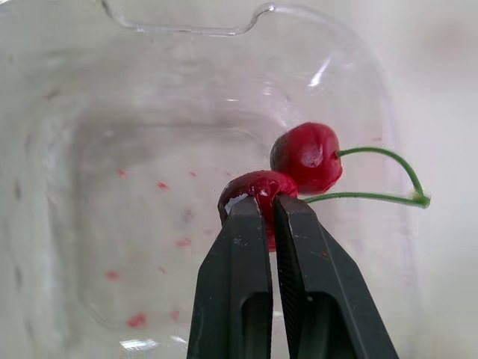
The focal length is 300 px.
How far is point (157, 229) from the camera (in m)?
0.152
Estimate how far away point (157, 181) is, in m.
0.155
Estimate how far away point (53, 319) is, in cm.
13.6
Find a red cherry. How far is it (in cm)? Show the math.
Location: (304, 152)
Edges: (285, 134), (337, 178)
Size in pixels = √((337 - 285)² + (178 - 134)²) = 68 px
Physical size ≈ 2.6 cm
Distance from the camera = focal length · physical size / size in pixels = 300 · 2.6 / 68 = 11.5 cm
